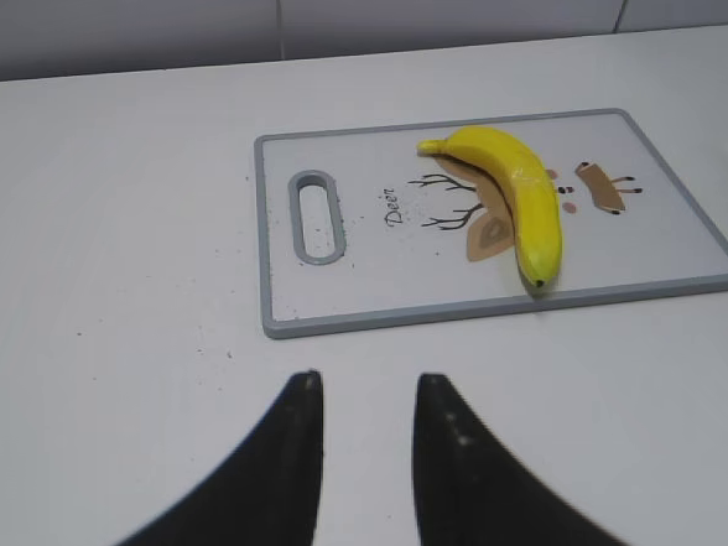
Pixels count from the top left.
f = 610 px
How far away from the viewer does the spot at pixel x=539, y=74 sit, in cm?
65.3 cm, roughly.
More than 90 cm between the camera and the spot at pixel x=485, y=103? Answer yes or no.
No.
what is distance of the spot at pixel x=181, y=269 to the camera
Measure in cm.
That's 45.9 cm.
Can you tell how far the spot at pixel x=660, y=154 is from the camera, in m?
0.560 m or so.
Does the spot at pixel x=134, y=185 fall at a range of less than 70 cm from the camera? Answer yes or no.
Yes.
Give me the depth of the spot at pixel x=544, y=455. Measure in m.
Close to 0.372 m.
